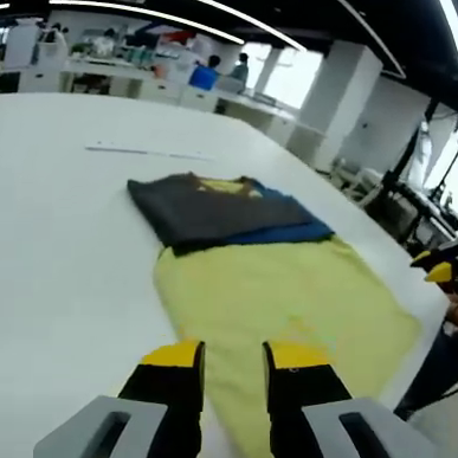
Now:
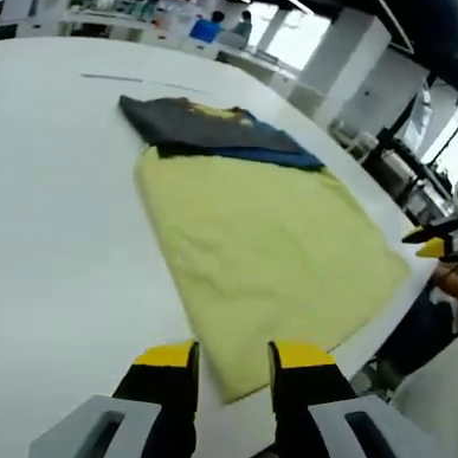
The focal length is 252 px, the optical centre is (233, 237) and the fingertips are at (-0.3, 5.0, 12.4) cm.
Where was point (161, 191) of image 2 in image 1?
[181, 297]
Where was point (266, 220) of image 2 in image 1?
[282, 312]
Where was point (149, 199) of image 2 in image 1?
[171, 309]
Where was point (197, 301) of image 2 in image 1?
[219, 398]
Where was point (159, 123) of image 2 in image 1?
[171, 215]
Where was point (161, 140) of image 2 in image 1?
[177, 240]
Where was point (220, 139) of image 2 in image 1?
[233, 224]
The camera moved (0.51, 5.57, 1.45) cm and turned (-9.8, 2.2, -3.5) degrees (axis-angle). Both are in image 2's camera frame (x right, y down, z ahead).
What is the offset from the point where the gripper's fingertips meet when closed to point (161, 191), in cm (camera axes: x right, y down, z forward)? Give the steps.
Match in image 1: (181, 297)
Lens distortion: small
Without the rotation = (181, 297) rotated by (9.8, -2.2, 3.5) degrees = (170, 250)
Disparity in y = 250 - 191 = 59 px
Pixels from centre = 250 - 237 = 13 px
Depth = (focal length · move down - pixels from centre · move ahead) / disparity = (252 · 5.57 - 13 · 1.45) / 59 = (1403.64 - 18.85) / 59 = 1384.79 / 59 = 23.5 cm
Right of the camera ≈ -6.9 cm
Down from the camera ≈ -4.5 cm
From the fingertips = (right, down, depth) - fingertips = (-6.9, -4.5, 23.5) - (-0.3, 5.0, 12.4) = (-6.6, -9.5, 11.1) cm
Between the fingers? no
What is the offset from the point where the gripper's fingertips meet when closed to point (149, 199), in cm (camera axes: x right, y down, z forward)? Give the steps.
Match in image 1: (171, 309)
Lens distortion: small
Without the rotation = (171, 309) rotated by (9.8, -2.2, 3.5) degrees = (160, 261)
Disparity in y = 261 - 199 = 62 px
Pixels from centre = 261 - 237 = 24 px
Depth = (focal length · move down - pixels from centre · move ahead) / disparity = (252 · 5.57 - 24 · 1.45) / 62 = (1403.64 - 34.8) / 62 = 1368.84 / 62 = 22.1 cm
Right of the camera ≈ -7.7 cm
Down from the camera ≈ -3.5 cm
From the fingertips = (right, down, depth) - fingertips = (-7.7, -3.5, 22.1) - (-0.3, 5.0, 12.4) = (-7.4, -8.5, 9.7) cm
Between the fingers? no
